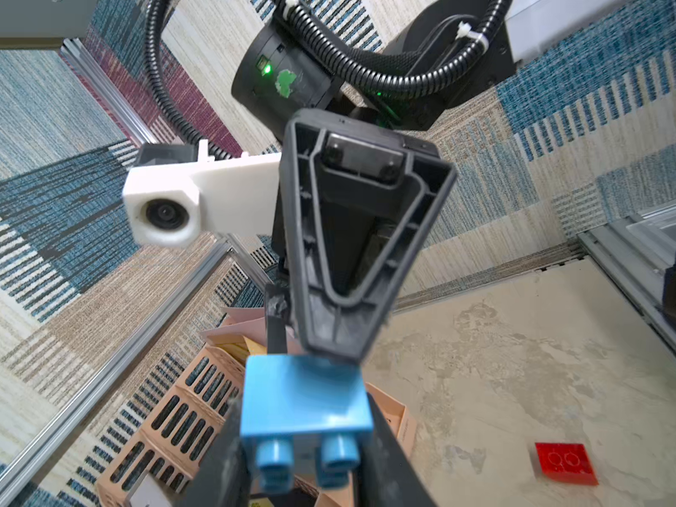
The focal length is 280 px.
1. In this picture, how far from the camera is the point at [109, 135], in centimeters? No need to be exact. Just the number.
60
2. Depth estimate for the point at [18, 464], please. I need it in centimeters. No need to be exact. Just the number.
35
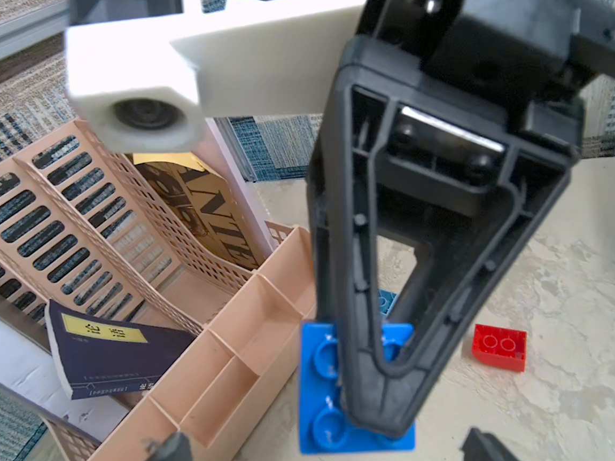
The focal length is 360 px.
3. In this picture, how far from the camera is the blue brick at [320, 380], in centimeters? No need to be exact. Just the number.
10
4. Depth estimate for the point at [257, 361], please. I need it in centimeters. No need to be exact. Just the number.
40
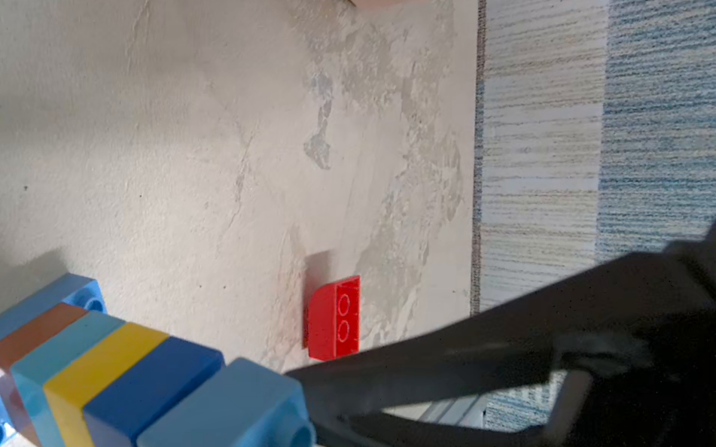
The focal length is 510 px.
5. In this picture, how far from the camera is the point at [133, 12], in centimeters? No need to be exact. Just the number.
20
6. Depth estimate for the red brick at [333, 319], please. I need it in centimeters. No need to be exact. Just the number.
32
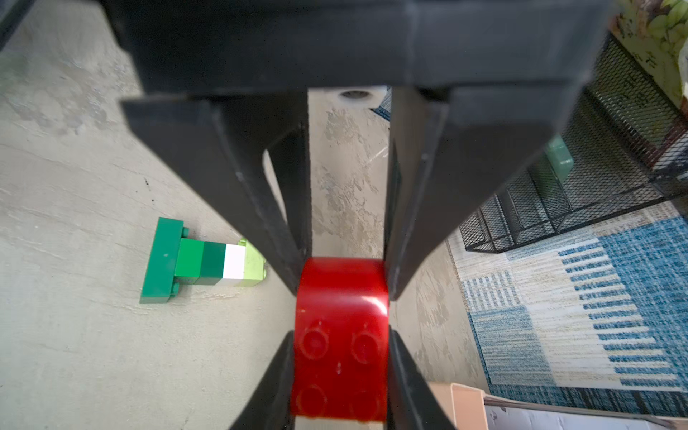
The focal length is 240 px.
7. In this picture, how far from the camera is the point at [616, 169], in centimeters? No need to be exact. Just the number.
39
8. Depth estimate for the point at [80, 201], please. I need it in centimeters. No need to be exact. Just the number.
21
